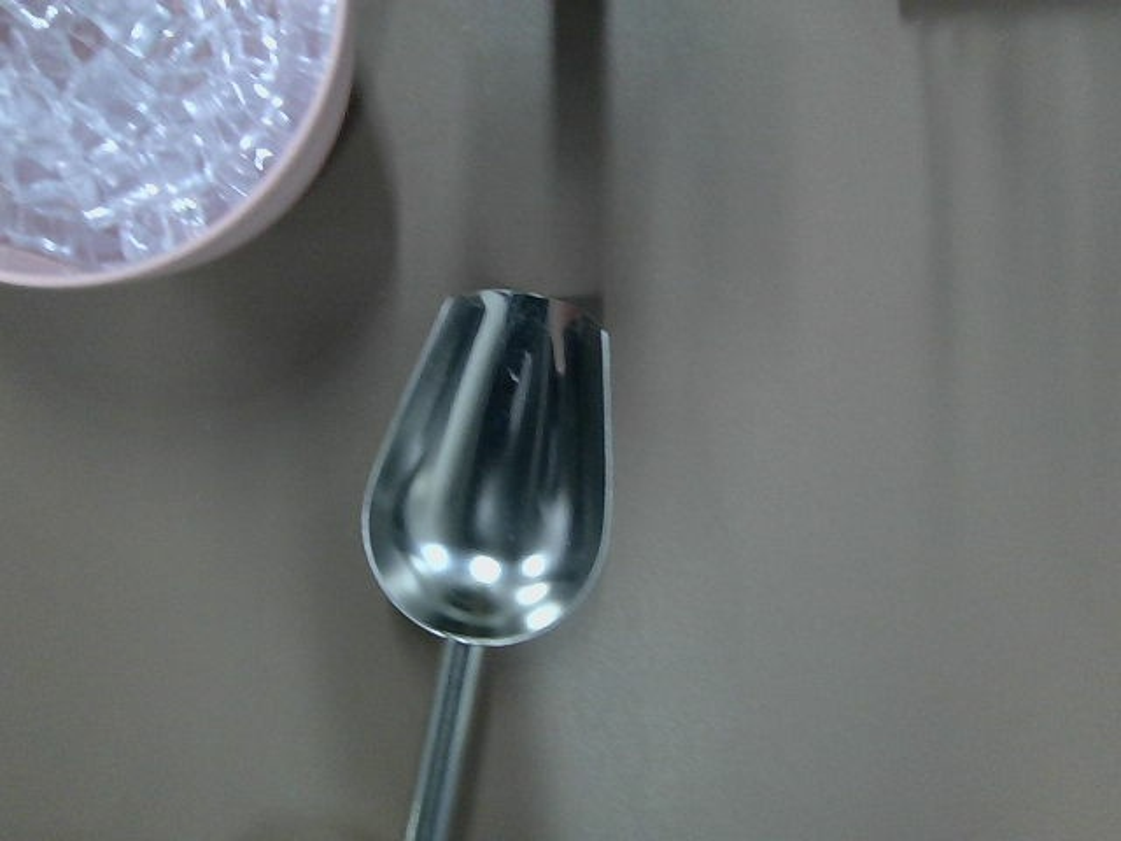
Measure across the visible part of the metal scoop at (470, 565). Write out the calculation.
Actual span: about 9.2 cm
Endpoints: (372, 565), (599, 565)
Apparent span = 599 - 372 = 227 px
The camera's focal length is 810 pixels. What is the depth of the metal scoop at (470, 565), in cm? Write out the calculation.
Distance = focal length * actual span / apparent span = 810 * 9.2 / 227 = 32.8 cm
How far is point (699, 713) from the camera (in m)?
0.36
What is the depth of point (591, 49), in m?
0.36
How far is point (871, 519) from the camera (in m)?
0.36
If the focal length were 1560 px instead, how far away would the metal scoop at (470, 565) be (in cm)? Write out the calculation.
Distance = focal length * actual span / apparent span = 1560 * 9.2 / 227 = 63.2 cm
